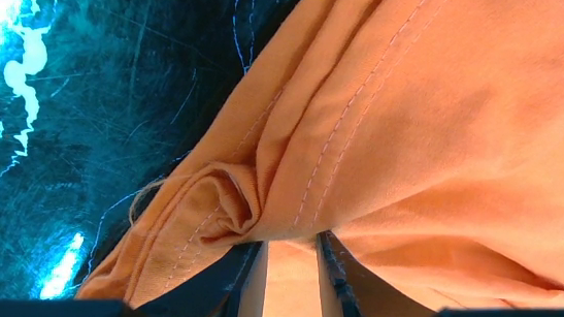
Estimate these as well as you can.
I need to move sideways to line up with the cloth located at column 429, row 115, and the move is 43 millimetres right.
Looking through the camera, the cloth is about 124 millimetres away.
